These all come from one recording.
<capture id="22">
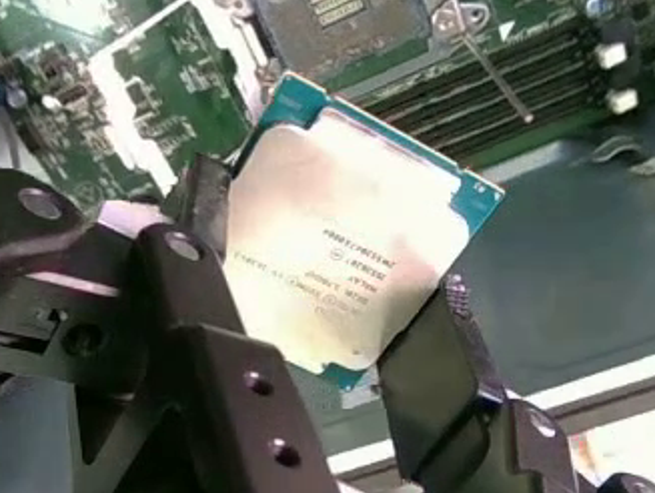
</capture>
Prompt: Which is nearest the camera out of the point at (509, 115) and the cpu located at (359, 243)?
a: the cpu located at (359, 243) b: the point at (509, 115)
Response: a

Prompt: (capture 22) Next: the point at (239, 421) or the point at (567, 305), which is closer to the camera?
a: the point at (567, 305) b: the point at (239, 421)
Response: b

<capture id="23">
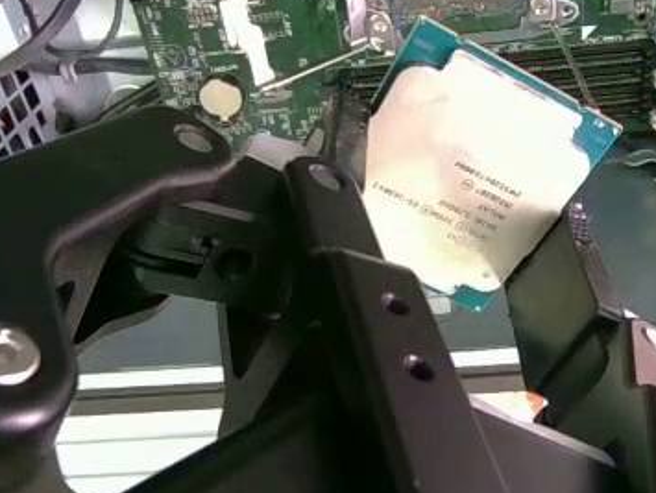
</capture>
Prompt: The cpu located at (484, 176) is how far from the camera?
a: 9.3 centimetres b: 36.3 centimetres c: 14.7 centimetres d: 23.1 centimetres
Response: c

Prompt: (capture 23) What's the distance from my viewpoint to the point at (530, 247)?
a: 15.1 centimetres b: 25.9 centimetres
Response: a

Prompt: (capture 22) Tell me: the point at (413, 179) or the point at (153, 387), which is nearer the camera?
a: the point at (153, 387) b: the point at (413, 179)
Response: a

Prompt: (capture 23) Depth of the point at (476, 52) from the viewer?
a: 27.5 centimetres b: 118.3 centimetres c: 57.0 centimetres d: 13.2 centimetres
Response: d

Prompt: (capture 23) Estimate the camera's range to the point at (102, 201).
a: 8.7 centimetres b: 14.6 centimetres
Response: a

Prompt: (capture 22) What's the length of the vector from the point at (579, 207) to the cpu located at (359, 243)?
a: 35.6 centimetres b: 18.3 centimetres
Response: b

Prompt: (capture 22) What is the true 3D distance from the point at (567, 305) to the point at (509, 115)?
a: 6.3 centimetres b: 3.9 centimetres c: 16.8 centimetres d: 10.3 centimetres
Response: d

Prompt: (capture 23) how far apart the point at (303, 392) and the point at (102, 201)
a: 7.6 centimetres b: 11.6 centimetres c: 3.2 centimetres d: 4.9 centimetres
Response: c

